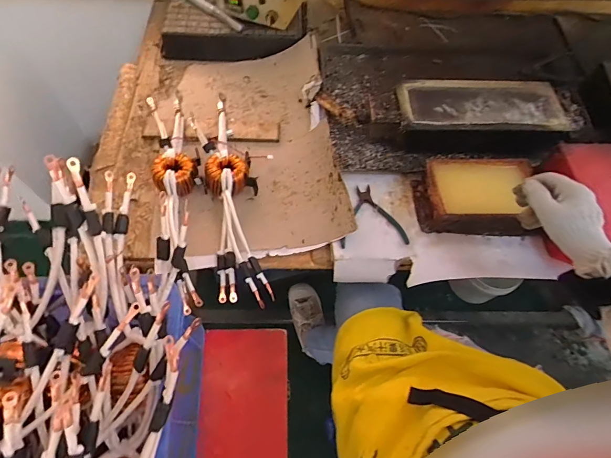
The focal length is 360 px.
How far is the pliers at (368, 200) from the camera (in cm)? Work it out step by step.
Edge pixels: (339, 240), (409, 240)
Actual span parallel to the image plane ≈ 13.7 cm
Span in pixels = 409 − 339 = 70 px
Distance from the camera = focal length × actual span / span in pixels = 360 × 13.7 / 70 = 70.5 cm
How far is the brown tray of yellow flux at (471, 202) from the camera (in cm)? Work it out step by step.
Edge pixels: (411, 179), (523, 179)
Actual span parallel to the image plane ≈ 21.9 cm
Span in pixels = 523 − 411 = 112 px
Distance from the camera = focal length × actual span / span in pixels = 360 × 21.9 / 112 = 70.4 cm
